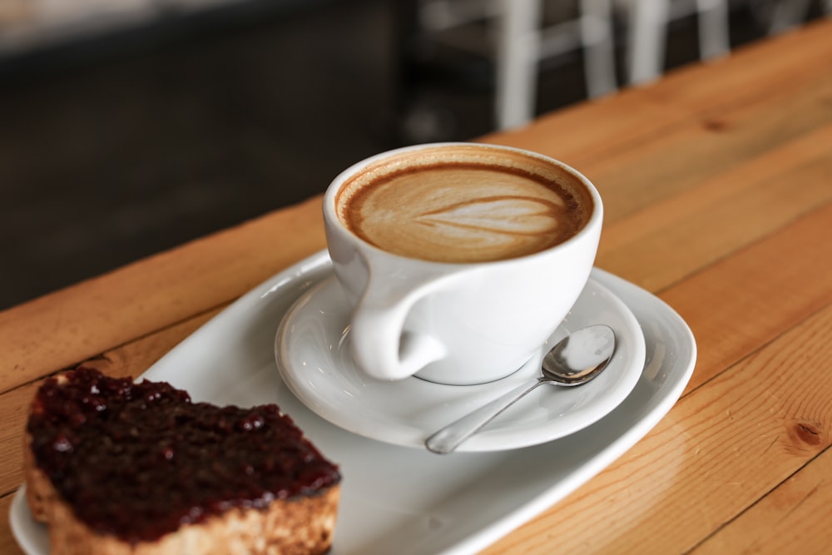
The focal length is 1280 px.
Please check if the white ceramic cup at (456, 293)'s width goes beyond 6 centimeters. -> Yes
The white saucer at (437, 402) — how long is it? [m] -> 0.138 meters, roughly.
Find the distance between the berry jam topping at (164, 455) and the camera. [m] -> That's 0.438 meters.
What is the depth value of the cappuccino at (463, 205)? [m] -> I'd say 0.542 meters.
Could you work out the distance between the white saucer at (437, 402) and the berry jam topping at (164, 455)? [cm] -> Estimated: 11.5 centimeters.
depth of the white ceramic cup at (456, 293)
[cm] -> 47.2 centimeters.
